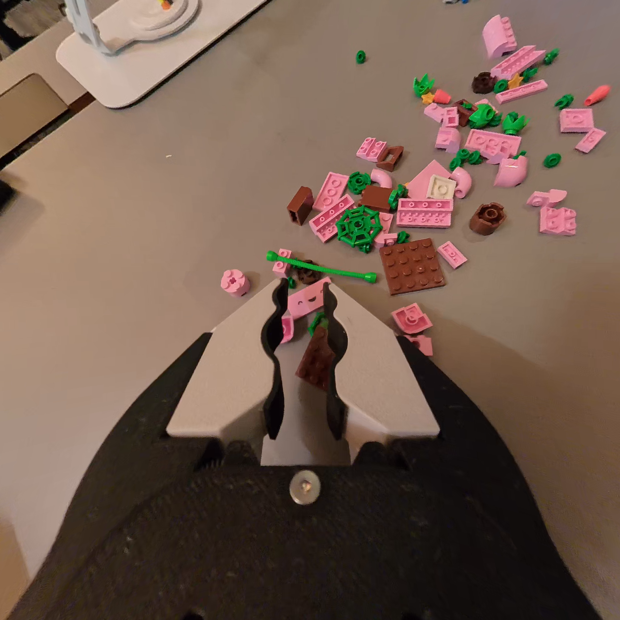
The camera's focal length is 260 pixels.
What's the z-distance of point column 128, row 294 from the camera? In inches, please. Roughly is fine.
Approximately 7 in.
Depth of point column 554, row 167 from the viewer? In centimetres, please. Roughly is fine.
Estimated at 17 cm.
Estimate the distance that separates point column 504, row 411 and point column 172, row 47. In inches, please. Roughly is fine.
~16 in
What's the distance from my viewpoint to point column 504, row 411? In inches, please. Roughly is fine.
Estimated at 5 in.
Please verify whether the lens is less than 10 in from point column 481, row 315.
Yes
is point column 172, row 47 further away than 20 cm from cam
Yes
